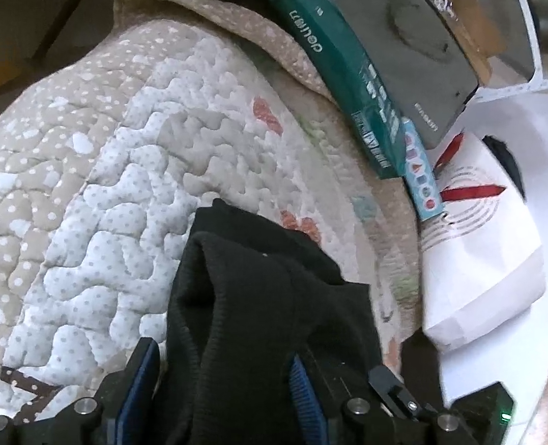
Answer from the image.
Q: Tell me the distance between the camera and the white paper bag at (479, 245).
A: 55.1 centimetres.
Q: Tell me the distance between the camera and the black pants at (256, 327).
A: 10.8 centimetres.
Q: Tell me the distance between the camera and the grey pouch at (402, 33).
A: 53.4 centimetres.
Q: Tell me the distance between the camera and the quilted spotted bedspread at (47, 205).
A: 10.9 centimetres.
